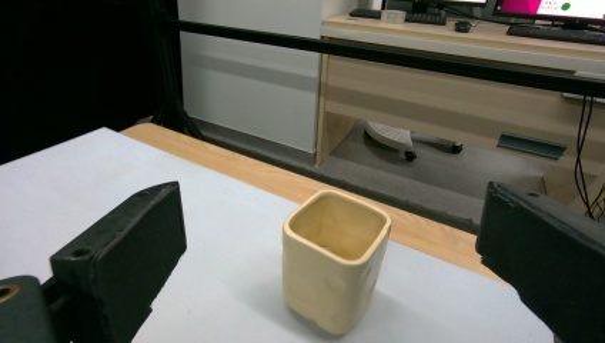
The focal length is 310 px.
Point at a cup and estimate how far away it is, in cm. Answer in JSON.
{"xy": [336, 267], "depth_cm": 24.7}
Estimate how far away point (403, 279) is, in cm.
36.2
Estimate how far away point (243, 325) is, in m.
0.308
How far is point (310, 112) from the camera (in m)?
1.585
